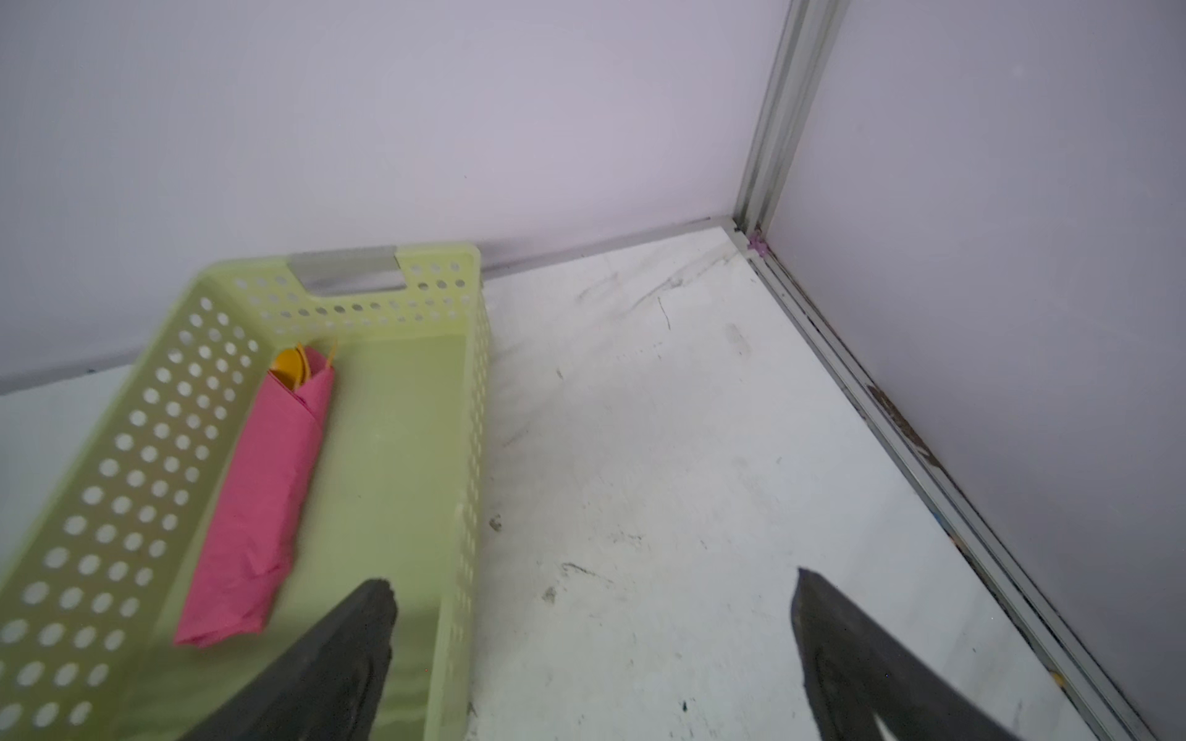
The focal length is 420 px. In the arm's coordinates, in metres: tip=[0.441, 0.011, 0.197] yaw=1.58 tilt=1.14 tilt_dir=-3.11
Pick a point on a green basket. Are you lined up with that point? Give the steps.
Green basket: pixel (96, 675)
Spot straight below the gripper: (597, 665)
Error right in the picture ≈ -0.255 m
Error up in the picture ≈ -0.005 m
Picture right, in the arm's axes = (cos(yaw), sin(yaw)) = (cos(1.58), sin(1.58)) = (-0.009, 1.000)
Picture up, in the arm's axes = (-sin(yaw), cos(yaw)) = (-1.000, -0.009)
Move = error right * picture right + error up * picture up = -0.255 * (-0.009, 1.000) + (-0.005) * (-1.000, -0.009) = (0.007, -0.255) m
New position = tip + move = (0.441, 0.011) + (0.007, -0.255) = (0.448, -0.244) m
Distance to move = sqrt(0.007^2 + (-0.255)^2) = 0.255 m
Lined up (within 0.02 m)? 0.255 >= 0.02, so no
